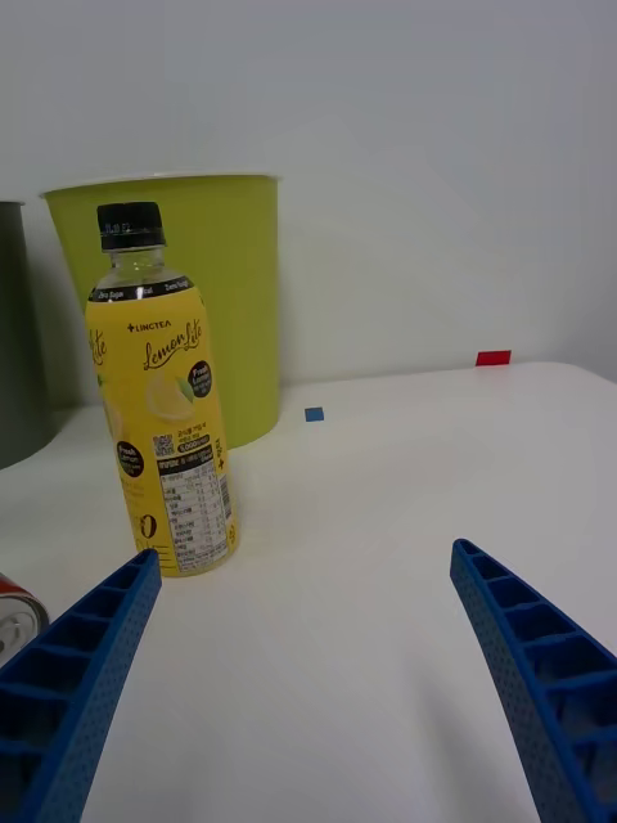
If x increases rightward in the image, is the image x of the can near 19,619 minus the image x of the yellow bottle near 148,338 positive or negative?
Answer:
negative
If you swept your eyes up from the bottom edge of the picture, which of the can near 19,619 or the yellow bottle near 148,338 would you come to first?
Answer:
the can
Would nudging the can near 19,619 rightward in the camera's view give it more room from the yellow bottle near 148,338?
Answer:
no
